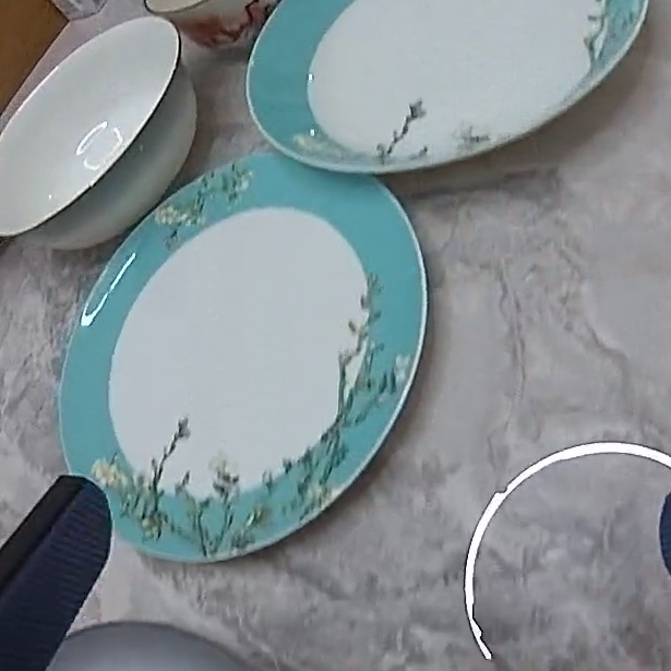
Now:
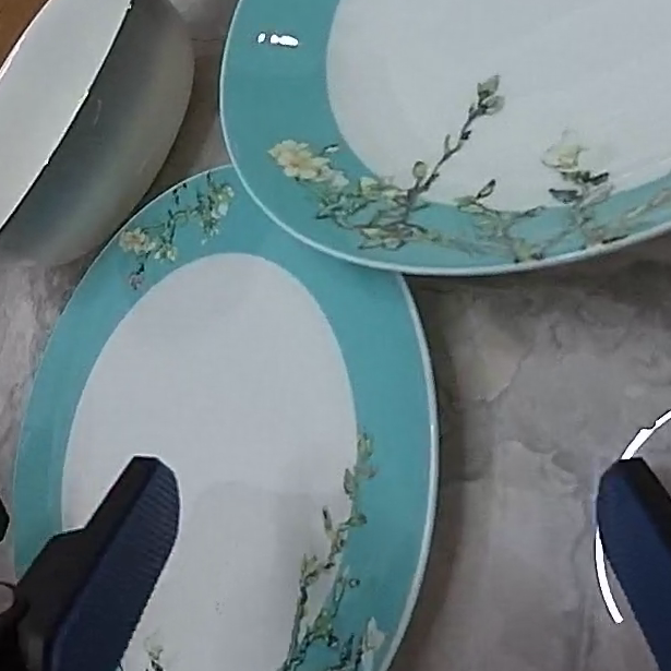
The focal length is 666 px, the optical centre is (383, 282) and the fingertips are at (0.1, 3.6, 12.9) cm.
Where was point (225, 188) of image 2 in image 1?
[246, 171]
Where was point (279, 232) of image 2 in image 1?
[289, 189]
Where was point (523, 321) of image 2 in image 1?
[449, 211]
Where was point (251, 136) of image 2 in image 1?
[279, 130]
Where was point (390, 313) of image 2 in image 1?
[377, 210]
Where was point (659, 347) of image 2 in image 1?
[525, 208]
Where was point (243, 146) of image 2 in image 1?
[277, 134]
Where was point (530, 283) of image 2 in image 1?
[450, 191]
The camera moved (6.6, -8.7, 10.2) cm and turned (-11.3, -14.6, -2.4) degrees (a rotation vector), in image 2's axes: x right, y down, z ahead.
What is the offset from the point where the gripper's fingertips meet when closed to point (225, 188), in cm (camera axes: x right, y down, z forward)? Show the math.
Same point in image 1: (246, 171)
Lens distortion: small
With the camera's turn undone = (246, 171) rotated by (11.3, 14.6, 2.4) degrees = (423, 30)
Shift in x = 423 - 225 = 198 px
Pixels from centre = 423 - 383 = 40 px
Depth = (focal length × move right - pixels from centre × move ahead) / shift = (666 × 6.6 - 40 × 10.2) / 198 = (4395.6 - 408) / 198 = 3987.6 / 198 = 20.1 cm
Right of the camera = (x - centre x) × depth / focal length = (225 - 383) × 20.1 / 666 = -4.8 cm
Down from the camera = (y - centre y) × depth / focal length = (188 - 282) × 20.1 / 666 = -2.8 cm
Offset = (right, down, depth) - fingertips = (-4.8, -2.8, 20.1) - (0.1, 3.6, 12.9) = (-4.9, -6.4, 7.2) cm
Between the fingers? no
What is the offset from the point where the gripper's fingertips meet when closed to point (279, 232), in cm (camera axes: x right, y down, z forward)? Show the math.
Same point in image 1: (289, 189)
Lens distortion: small
With the camera's turn undone = (289, 189) rotated by (11.3, 14.6, 2.4) degrees = (467, 49)
Shift in x = 467 - 279 = 188 px
Pixels from centre = 467 - 383 = 84 px
Depth = (focal length × move right - pixels from centre × move ahead) / shift = (666 × 6.6 - 84 × 10.2) / 188 = (4395.6 - 856.8) / 188 = 3538.8 / 188 = 18.8 cm
Right of the camera = (x - centre x) × depth / focal length = (279 - 383) × 18.8 / 666 = -2.9 cm
Down from the camera = (y - centre y) × depth / focal length = (232 - 282) × 18.8 / 666 = -1.4 cm
Offset = (right, down, depth) - fingertips = (-2.9, -1.4, 18.8) - (0.1, 3.6, 12.9) = (-3.0, -5.0, 5.9) cm
Between the fingers? no
